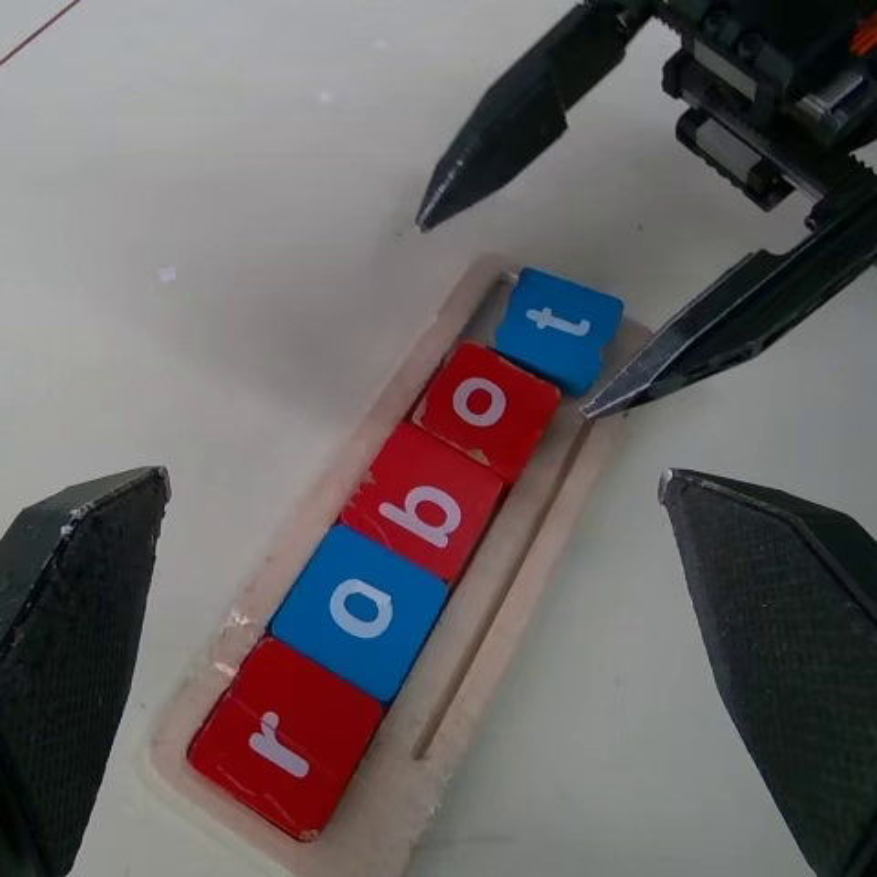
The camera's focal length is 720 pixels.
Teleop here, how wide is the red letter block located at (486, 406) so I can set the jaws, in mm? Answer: Around 31mm across.
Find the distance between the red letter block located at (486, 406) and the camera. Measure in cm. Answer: Around 18.5cm.
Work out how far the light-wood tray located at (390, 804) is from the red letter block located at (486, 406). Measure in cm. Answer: Just about 9.6cm.
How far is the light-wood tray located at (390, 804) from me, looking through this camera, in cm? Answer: It's roughly 14.7cm from the lens.
